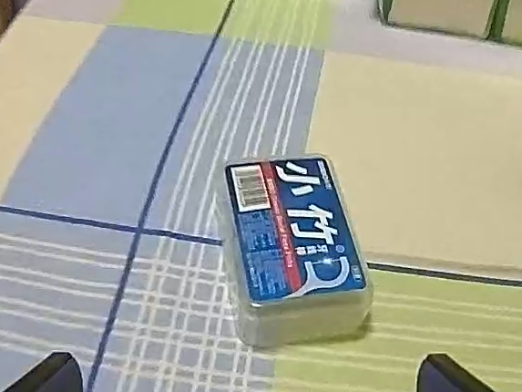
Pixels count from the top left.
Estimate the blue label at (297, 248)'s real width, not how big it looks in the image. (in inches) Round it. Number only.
2
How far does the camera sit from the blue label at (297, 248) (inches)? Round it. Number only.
11
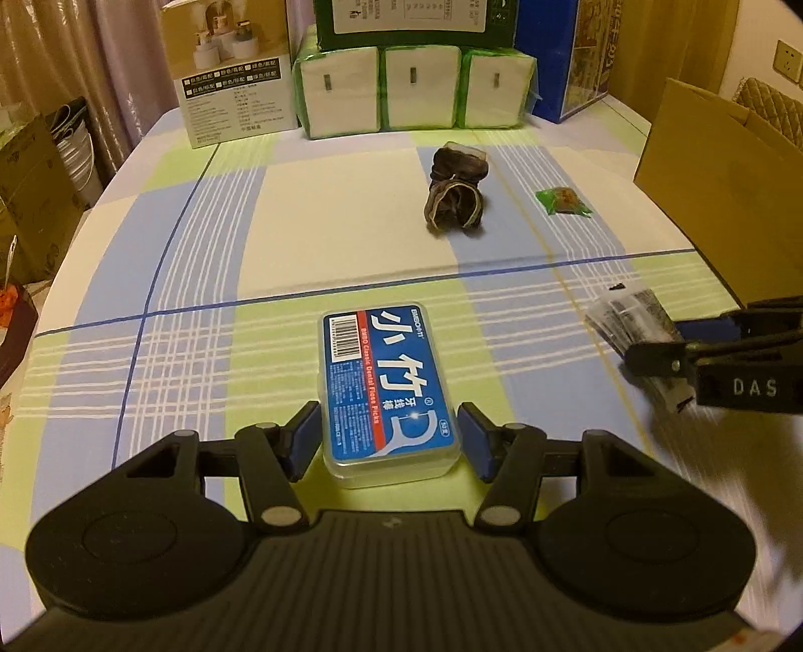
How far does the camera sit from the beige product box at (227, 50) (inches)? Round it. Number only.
11
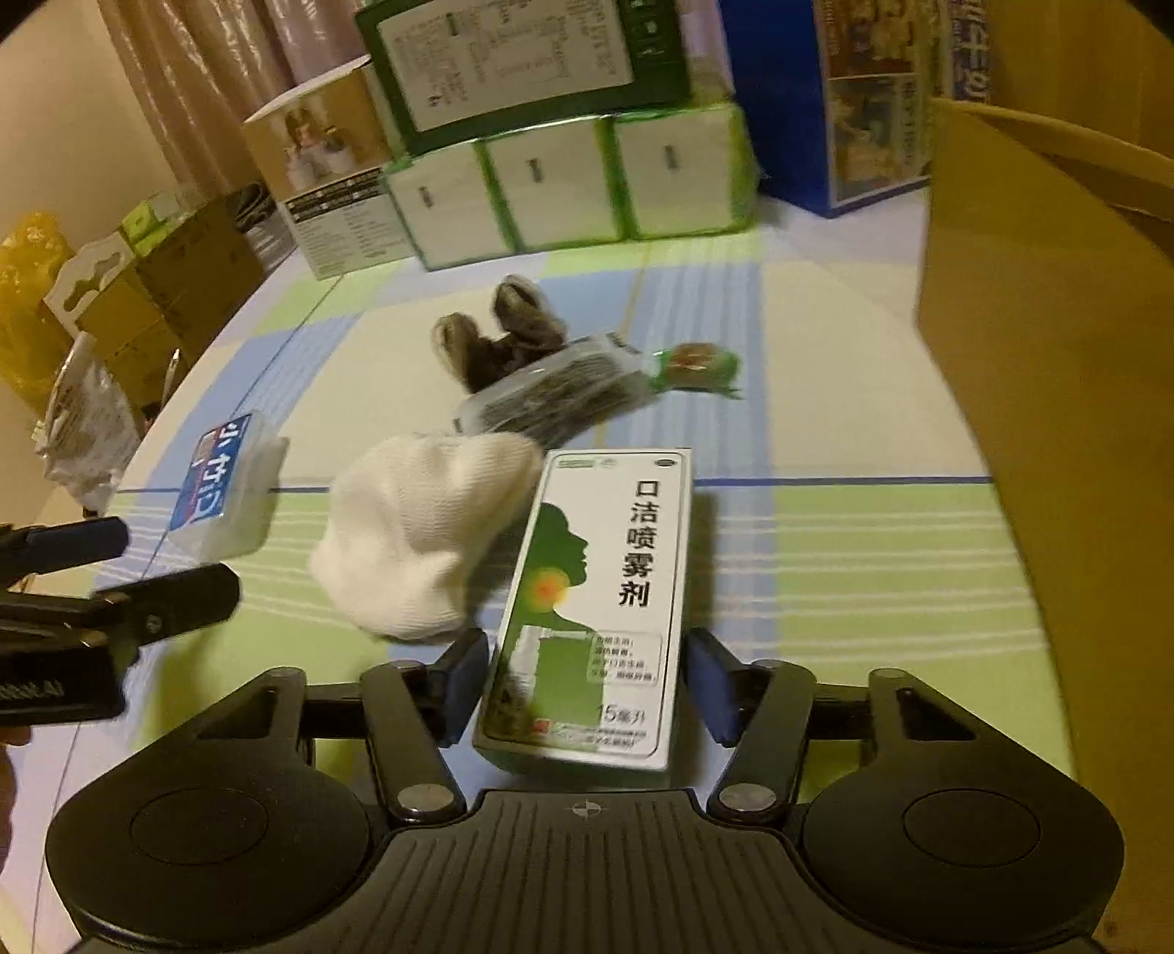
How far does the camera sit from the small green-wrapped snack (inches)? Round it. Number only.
10
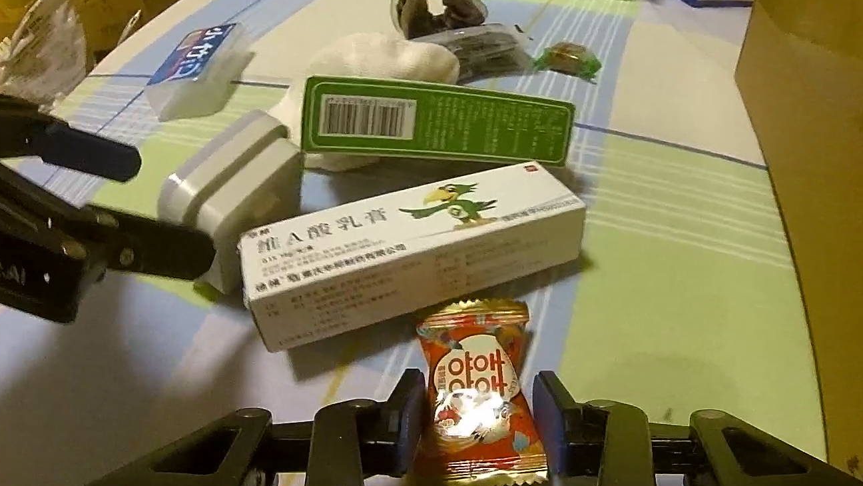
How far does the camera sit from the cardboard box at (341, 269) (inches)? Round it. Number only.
6
